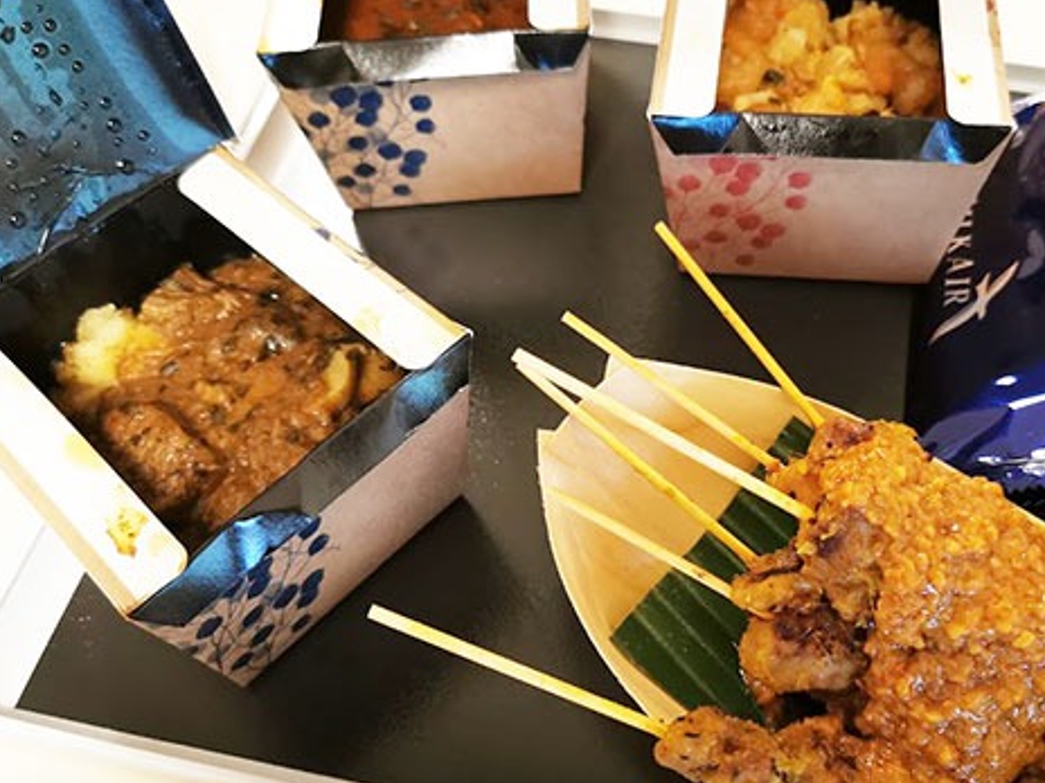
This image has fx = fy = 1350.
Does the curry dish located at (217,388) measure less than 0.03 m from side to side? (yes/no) no
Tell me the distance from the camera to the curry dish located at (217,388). Roughly 0.355 m.
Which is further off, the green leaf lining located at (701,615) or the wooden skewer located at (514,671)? I think the green leaf lining.
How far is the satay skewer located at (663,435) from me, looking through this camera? Its depth is about 0.333 m.
